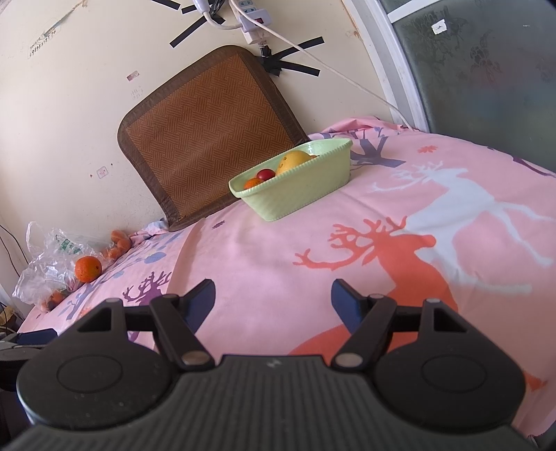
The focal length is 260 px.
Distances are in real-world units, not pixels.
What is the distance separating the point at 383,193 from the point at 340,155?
78 millimetres

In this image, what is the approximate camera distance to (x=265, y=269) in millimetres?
246

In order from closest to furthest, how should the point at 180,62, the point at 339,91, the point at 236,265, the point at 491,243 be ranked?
the point at 491,243 < the point at 236,265 < the point at 180,62 < the point at 339,91

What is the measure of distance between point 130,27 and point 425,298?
779 mm

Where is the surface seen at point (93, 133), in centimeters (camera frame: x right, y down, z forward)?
(-47.0, -23.4, 54.0)

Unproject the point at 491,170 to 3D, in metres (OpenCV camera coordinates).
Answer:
(0.242, -0.057, 0.204)

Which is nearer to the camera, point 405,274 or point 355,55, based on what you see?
point 405,274

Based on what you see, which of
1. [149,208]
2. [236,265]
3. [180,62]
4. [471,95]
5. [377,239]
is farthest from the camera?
[149,208]

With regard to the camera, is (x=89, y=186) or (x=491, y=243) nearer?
(x=491, y=243)

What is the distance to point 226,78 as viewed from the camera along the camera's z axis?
519 millimetres

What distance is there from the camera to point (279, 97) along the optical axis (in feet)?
1.785

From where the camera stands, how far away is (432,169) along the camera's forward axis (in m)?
0.267

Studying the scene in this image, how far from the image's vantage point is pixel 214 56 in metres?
0.498

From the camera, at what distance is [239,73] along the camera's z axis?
0.516 meters

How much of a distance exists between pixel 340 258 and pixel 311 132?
0.464m

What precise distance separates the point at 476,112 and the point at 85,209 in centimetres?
96.6

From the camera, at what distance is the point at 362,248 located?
21.0 centimetres

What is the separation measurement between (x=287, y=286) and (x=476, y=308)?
14.8cm

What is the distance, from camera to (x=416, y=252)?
0.566ft

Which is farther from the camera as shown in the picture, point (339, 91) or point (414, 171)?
point (339, 91)

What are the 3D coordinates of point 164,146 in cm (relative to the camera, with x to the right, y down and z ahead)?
(-25.6, -18.0, 56.8)

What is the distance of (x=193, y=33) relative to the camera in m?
0.482

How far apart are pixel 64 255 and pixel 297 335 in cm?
68.4
